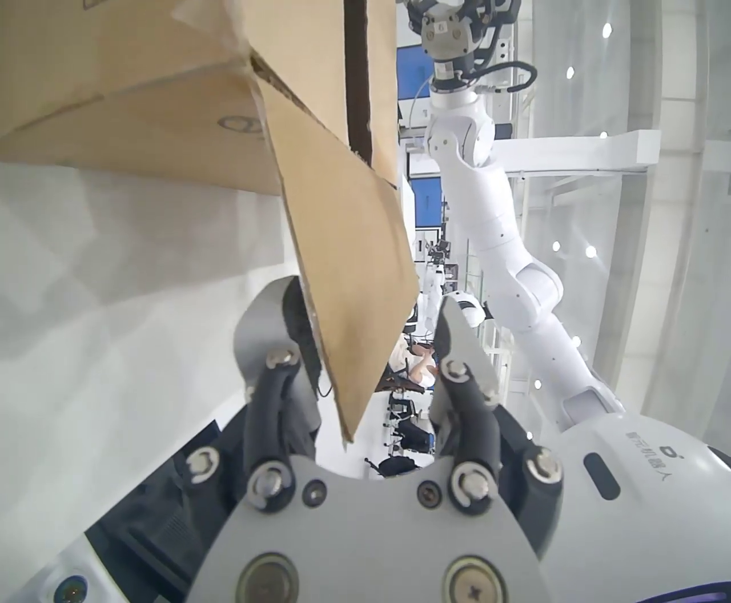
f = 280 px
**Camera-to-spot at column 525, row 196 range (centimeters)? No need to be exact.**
648

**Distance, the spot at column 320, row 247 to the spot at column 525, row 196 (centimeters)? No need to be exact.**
779

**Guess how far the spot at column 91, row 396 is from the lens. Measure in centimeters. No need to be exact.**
16

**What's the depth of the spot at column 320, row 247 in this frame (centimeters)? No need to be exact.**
10

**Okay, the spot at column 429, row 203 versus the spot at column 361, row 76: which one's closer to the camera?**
spot at column 361, row 76

